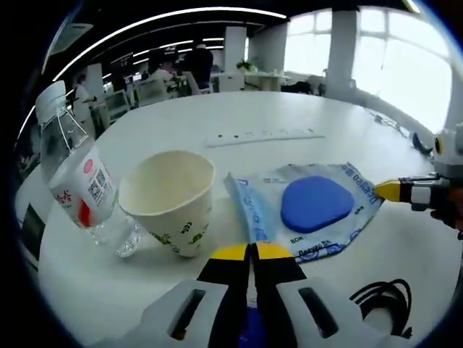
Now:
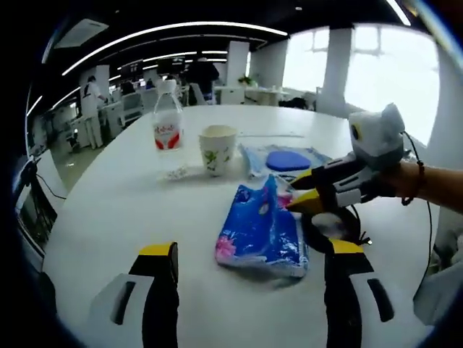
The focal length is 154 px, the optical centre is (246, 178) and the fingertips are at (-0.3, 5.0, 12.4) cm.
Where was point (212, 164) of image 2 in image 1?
[169, 247]
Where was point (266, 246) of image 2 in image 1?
out of view
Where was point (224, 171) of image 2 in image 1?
[198, 250]
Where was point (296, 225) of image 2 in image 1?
out of view
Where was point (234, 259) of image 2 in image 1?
out of view
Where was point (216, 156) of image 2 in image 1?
[170, 240]
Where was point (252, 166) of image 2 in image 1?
[252, 229]
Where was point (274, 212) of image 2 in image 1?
out of view
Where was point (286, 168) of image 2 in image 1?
[318, 226]
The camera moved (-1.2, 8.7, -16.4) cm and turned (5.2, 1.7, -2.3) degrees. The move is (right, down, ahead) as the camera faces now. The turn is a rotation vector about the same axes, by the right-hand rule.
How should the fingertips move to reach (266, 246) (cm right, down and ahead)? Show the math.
In image 1: out of view, so can't triangulate
Estimated depth ≈ 14.9 cm
Right of the camera ≈ 2.1 cm
Down from the camera ≈ 7.1 cm
Offset = (right, down, depth) − fingertips = (2.1, 7.1, 14.9) − (-0.3, 5.0, 12.4) = (2.4, 2.1, 2.5) cm
Would the fingertips close on that exact spot? no
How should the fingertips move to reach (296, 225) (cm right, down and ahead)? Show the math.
In image 1: out of view, so can't triangulate
Estimated depth ≈ 19.3 cm
Right of the camera ≈ 6.7 cm
Down from the camera ≈ 6.3 cm
Offset = (right, down, depth) − fingertips = (6.7, 6.3, 19.3) − (-0.3, 5.0, 12.4) = (7.0, 1.3, 6.9) cm
Would the fingertips close on that exact spot? no
